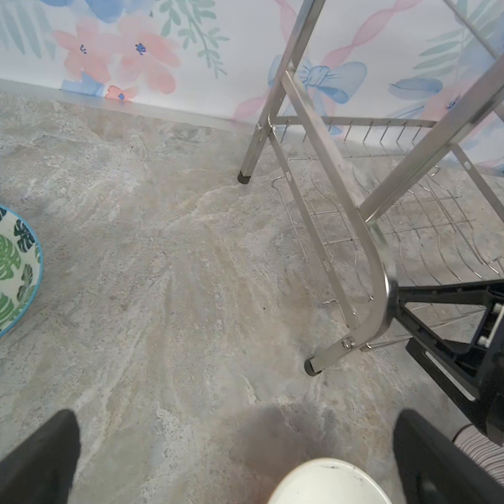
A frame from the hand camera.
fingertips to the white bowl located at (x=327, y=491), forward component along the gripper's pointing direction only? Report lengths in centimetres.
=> 8.4
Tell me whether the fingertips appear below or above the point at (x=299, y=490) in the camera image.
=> above
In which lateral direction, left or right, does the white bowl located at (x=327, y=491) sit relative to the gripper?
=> right
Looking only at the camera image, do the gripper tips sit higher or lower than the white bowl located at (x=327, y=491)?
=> higher
